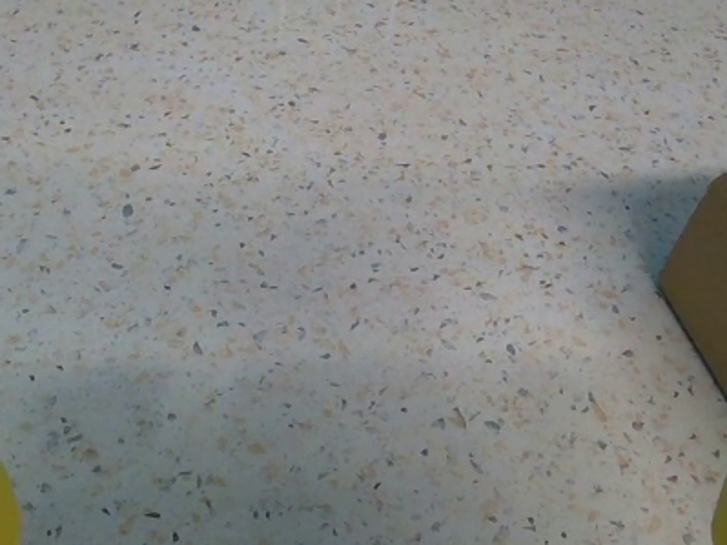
<question>What's the camera's distance to point (323, 88)?</question>
<answer>0.276 metres.</answer>
<question>From point (113, 409), how far is point (509, 407)?</question>
<answer>0.106 metres.</answer>
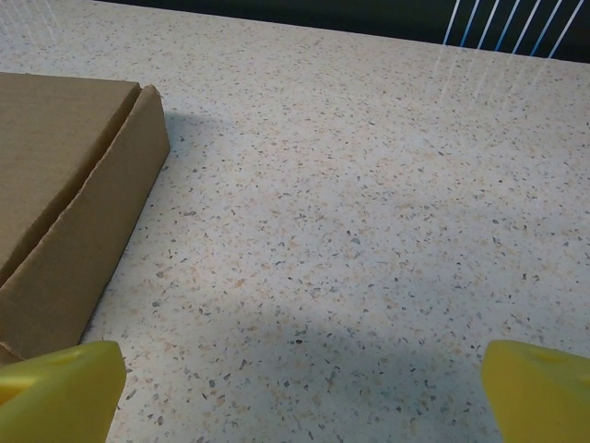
<question>What's the camera's distance to point (387, 360)?</question>
<answer>0.167 metres.</answer>
<question>From point (551, 257), how far is point (431, 357)?</question>
<answer>0.102 metres.</answer>
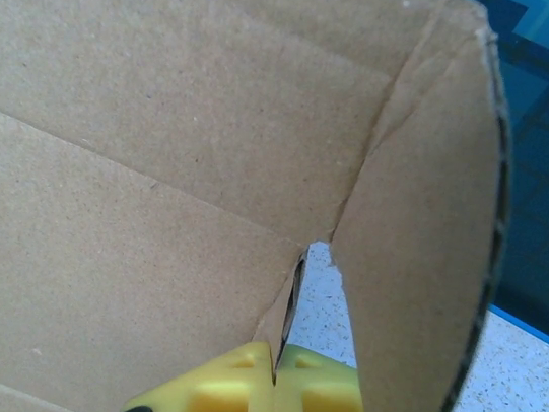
<question>What's the camera's distance to point (526, 225)?</question>
<answer>0.338 metres.</answer>
<question>From point (361, 391), how far is point (302, 314)?</question>
<answer>0.255 metres.</answer>
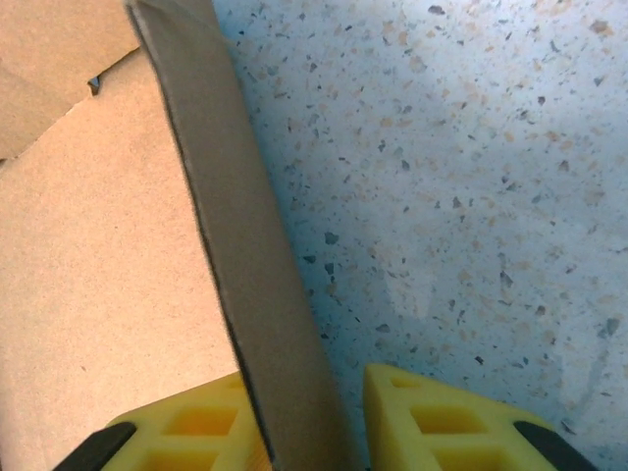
<question>What's the camera's distance to point (446, 275)?</question>
<answer>0.102 metres.</answer>
<question>From point (499, 285), how far is point (399, 83)?</question>
<answer>0.061 metres.</answer>
